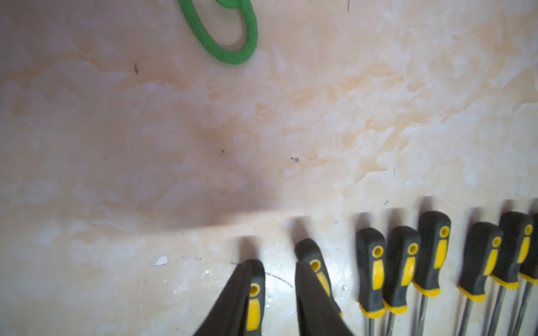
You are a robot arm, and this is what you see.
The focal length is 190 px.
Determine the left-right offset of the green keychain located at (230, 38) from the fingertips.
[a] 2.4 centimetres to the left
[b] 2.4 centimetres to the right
a
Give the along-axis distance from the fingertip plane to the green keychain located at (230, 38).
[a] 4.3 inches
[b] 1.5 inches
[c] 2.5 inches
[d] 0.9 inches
c
